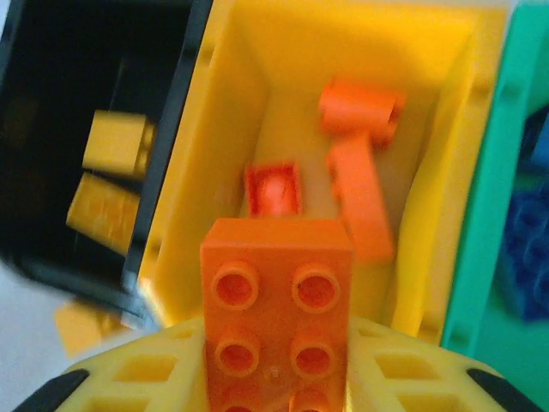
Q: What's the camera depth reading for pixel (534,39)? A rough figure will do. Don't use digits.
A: Twelve centimetres
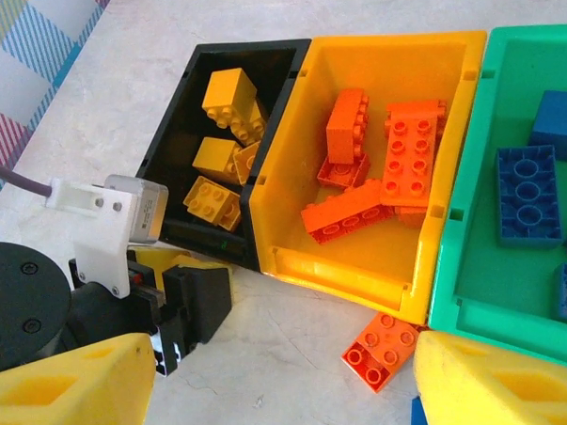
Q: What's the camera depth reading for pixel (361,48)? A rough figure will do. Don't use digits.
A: Twenty-six centimetres
